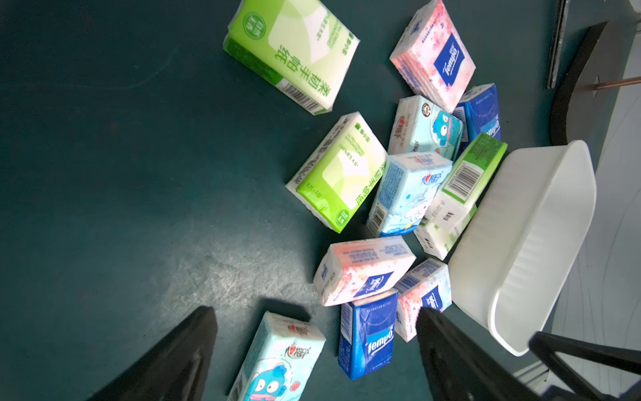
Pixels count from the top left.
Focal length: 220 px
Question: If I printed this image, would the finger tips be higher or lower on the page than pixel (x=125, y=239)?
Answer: lower

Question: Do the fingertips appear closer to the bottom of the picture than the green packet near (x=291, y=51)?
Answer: yes

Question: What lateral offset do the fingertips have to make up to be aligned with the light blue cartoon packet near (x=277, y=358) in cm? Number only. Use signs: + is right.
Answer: -3.0

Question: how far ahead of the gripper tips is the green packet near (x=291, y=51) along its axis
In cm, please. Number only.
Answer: 9.3

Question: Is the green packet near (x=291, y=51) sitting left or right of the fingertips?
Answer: left

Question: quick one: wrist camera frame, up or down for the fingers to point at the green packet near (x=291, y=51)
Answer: up

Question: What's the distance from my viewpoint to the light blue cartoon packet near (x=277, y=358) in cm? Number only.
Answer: 16.6

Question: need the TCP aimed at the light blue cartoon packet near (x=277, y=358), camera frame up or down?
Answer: down

